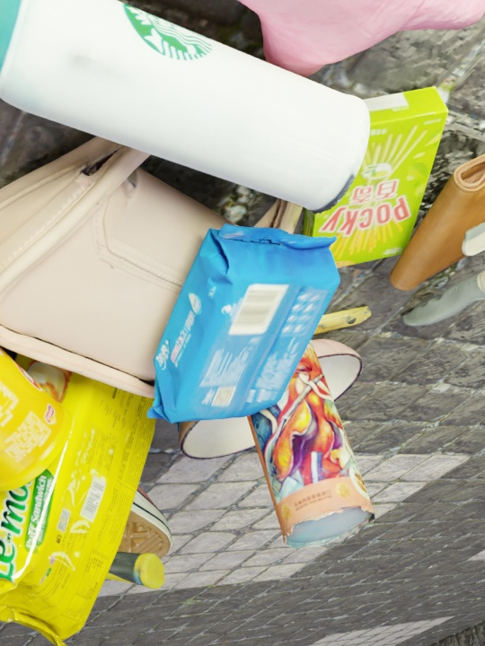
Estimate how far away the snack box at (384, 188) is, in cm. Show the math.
Edge pixels: (431, 87), (338, 267)
Actual span ~ 14.7 cm
Span in pixels = sqrt((431 - 338)**2 + (267 - 87)**2) = 203 px
Focal length ~ 820 px
Depth = focal length * actual span / span in pixels = 820 * 14.7 / 203 = 59.4 cm
